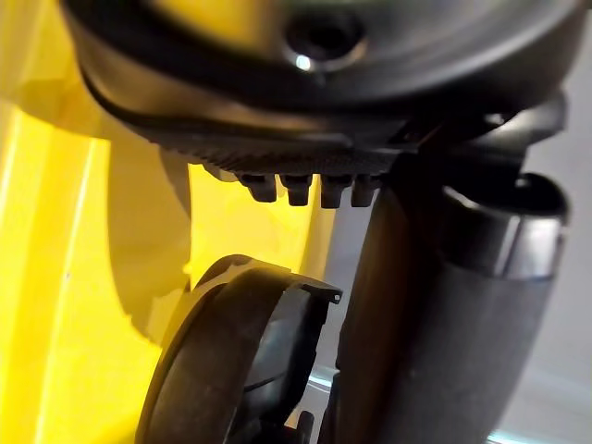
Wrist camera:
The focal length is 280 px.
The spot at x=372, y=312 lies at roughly 6.5 centimetres from the camera.
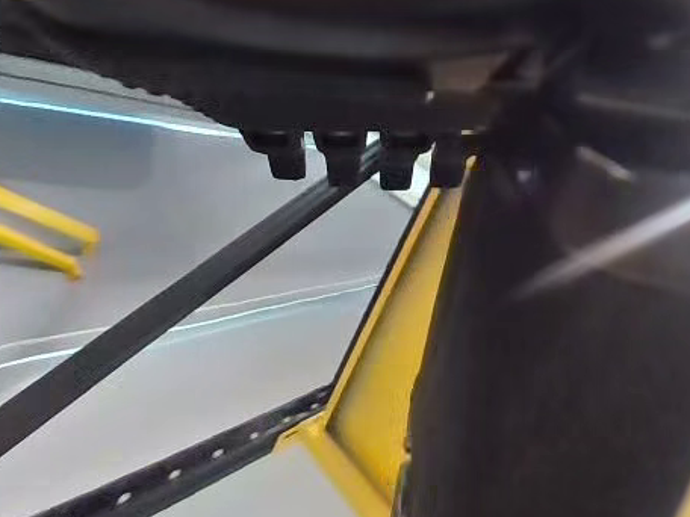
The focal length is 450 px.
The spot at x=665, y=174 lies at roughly 4.8 centimetres from the camera.
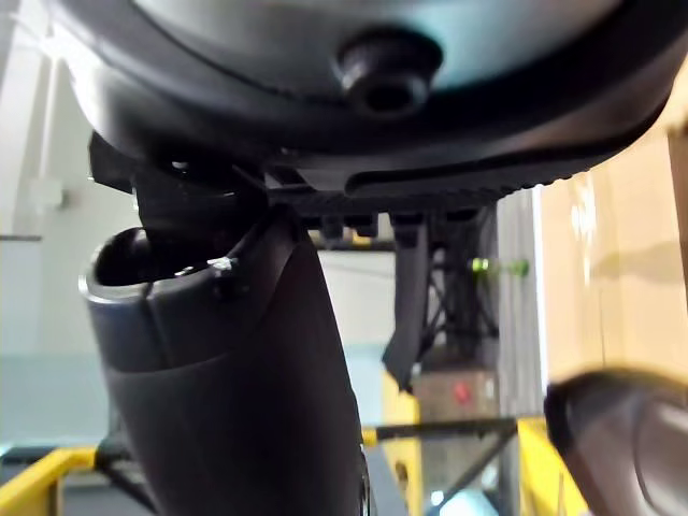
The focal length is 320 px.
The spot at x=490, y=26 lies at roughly 4.4 centimetres from the camera.
